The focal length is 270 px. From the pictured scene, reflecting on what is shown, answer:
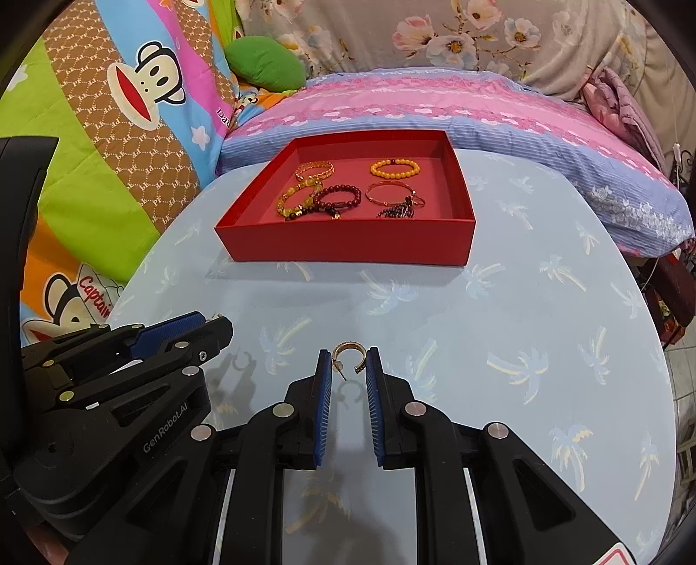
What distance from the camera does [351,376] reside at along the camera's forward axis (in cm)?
18.4

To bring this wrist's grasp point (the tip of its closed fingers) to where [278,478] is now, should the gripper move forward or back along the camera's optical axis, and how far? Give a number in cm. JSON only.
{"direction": "back", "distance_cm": 7.8}

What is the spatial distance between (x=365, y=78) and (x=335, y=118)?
1.833 ft

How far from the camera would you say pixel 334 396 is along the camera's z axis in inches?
6.94

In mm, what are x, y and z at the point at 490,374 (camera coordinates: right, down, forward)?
(99, 58, 165)

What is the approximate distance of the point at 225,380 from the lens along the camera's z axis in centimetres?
19.4

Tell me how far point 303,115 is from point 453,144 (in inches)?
13.42

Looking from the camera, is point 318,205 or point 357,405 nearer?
point 357,405

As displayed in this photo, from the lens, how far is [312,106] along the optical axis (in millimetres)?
575

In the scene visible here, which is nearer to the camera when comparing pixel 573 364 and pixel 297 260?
pixel 573 364

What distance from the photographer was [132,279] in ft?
1.017

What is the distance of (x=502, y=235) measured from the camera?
24.5 centimetres

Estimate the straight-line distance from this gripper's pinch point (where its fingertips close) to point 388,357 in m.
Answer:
0.066

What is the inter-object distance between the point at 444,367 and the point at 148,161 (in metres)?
0.521

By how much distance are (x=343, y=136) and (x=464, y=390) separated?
38.3cm

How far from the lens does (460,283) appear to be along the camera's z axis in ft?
0.713

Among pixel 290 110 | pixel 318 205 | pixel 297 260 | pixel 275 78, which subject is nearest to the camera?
pixel 297 260

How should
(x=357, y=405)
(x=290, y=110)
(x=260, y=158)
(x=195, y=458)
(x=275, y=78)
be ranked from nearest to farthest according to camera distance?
(x=195, y=458)
(x=357, y=405)
(x=260, y=158)
(x=290, y=110)
(x=275, y=78)

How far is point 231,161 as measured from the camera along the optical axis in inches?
20.62

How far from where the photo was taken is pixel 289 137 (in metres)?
0.468

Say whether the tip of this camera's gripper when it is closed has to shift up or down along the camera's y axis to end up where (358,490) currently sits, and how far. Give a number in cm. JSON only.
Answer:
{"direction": "down", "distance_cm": 8.5}

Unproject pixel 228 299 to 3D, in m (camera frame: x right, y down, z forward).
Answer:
(-0.119, 0.007, 0.248)

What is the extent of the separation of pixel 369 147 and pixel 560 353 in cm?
37.5

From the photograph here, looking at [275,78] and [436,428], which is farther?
[275,78]

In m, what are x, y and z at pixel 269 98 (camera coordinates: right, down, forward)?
(-0.261, -0.638, 0.688)

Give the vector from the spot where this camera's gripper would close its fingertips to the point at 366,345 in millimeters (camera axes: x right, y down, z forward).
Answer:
(11, 3, 67)

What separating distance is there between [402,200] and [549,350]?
0.748ft
